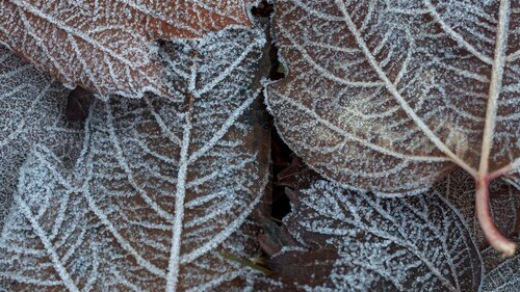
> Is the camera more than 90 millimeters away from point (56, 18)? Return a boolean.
true
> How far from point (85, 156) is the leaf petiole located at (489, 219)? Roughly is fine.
79 millimeters
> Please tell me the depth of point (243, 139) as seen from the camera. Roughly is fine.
201 millimeters
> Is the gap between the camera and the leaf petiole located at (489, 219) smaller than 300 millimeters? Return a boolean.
true
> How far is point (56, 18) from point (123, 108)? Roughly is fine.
22 millimeters
